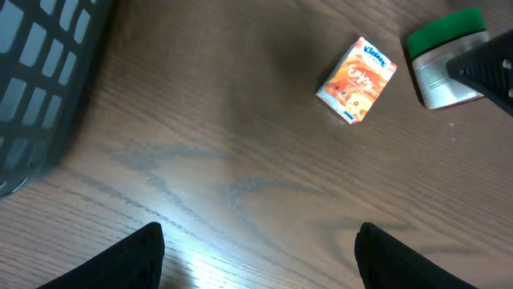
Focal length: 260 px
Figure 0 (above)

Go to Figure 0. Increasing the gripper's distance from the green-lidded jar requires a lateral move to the left.
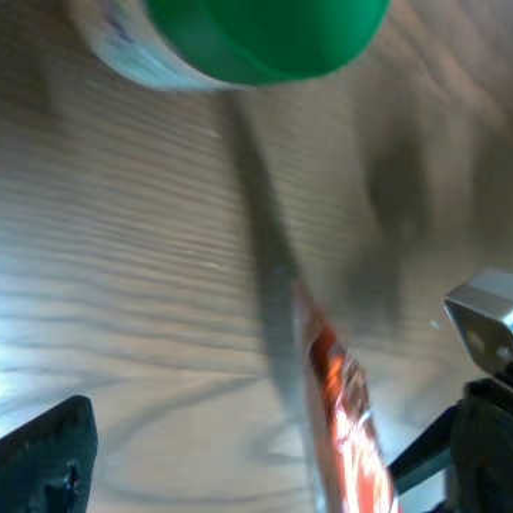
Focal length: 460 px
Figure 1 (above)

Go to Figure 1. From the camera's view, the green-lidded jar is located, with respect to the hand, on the left.
